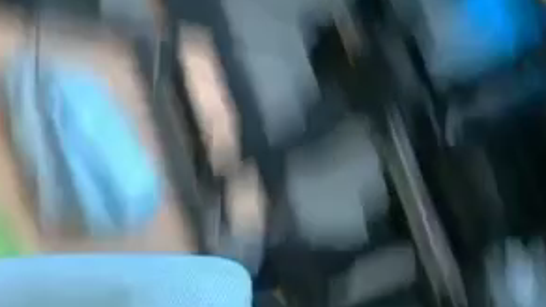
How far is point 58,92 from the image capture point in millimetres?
602

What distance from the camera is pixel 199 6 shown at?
2.763 meters

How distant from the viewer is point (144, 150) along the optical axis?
0.759 meters

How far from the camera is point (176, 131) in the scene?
81.0cm

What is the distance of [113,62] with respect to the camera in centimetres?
78.0

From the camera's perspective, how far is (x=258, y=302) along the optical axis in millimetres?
100

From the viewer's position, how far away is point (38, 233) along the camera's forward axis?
1.892 feet

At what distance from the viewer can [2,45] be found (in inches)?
25.20

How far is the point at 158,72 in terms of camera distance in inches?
32.71
